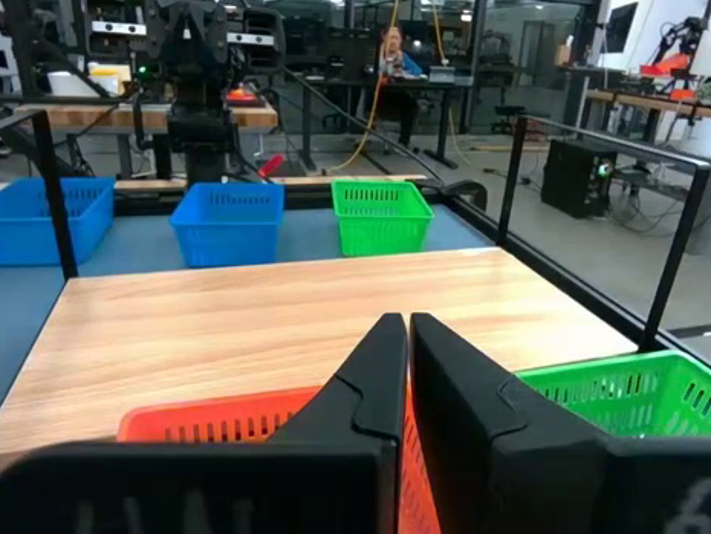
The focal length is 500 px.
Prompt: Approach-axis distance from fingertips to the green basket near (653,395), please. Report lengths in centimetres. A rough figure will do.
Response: Approx. 18 cm.

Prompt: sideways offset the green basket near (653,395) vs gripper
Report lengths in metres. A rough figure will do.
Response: From here, 0.18 m right.

